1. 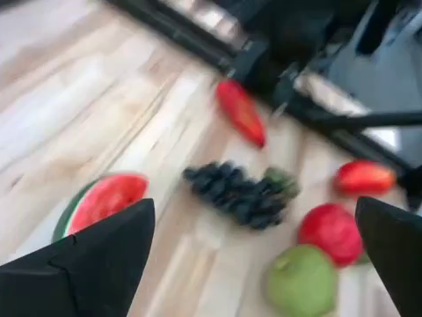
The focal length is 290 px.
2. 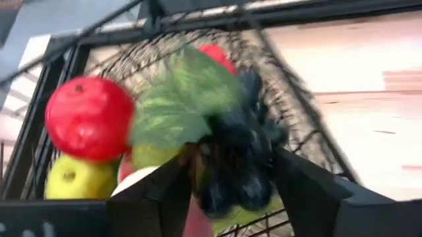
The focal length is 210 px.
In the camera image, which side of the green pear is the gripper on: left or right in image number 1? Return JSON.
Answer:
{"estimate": "left"}
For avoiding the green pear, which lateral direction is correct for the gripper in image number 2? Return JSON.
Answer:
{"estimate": "right"}
